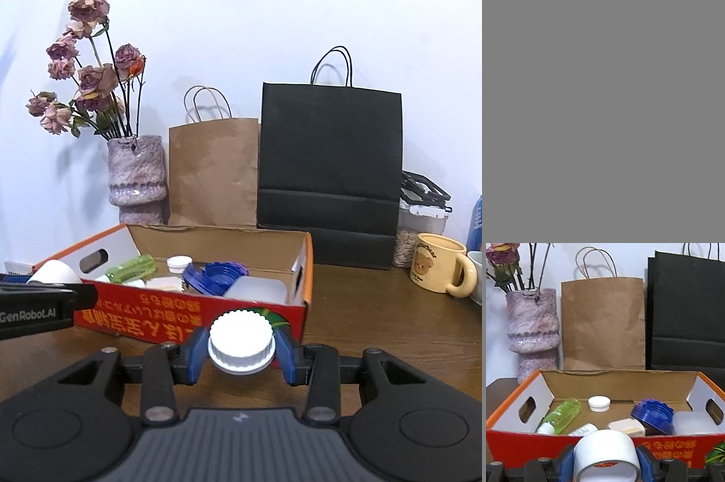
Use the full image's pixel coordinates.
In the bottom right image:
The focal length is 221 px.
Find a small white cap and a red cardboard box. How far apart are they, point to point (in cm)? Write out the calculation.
Small white cap: at (599, 403), depth ≈ 41.3 cm
Red cardboard box: at (549, 449), depth ≈ 22.7 cm
Gap across the image ≈ 6.4 cm
Depth gap = 41.3 − 22.7 = 18.6 cm
Straight-line distance = √(gap across the image² + depth gap²) = √(6.4² + 18.6²) = 19.7 cm
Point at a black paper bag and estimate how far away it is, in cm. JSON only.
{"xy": [700, 316], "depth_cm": 44.5}
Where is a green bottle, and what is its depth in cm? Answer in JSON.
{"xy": [564, 417], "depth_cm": 34.8}
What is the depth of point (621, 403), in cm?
44.8
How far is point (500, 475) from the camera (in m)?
0.083
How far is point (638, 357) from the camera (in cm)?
52.0
